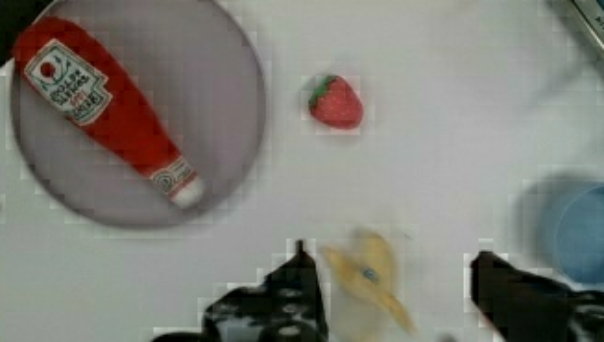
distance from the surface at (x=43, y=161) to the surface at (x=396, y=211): 363 millimetres
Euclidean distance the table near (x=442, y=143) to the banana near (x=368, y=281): 163 millimetres
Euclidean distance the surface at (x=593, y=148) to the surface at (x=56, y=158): 551 millimetres
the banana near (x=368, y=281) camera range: 590 millimetres
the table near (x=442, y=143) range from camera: 599 millimetres
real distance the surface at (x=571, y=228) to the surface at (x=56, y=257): 527 millimetres
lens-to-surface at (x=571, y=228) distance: 597 millimetres
